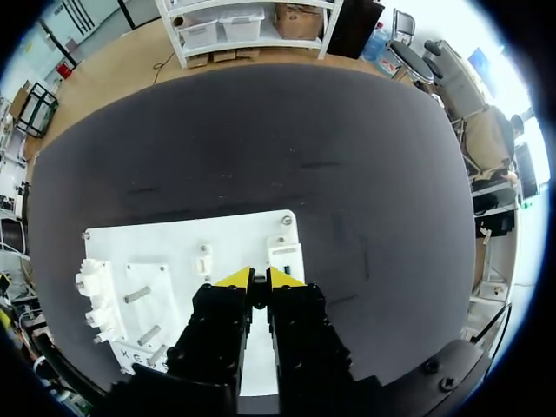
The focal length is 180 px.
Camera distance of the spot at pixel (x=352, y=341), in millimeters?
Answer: around 171 millimeters
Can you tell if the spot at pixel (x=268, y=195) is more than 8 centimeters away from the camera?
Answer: yes
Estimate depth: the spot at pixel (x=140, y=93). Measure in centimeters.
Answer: around 20.8 centimeters
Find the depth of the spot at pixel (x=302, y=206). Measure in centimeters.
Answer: around 19.4 centimeters
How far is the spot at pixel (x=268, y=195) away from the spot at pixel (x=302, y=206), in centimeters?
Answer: around 3.8 centimeters
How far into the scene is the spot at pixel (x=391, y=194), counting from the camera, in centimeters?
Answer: around 20.3 centimeters
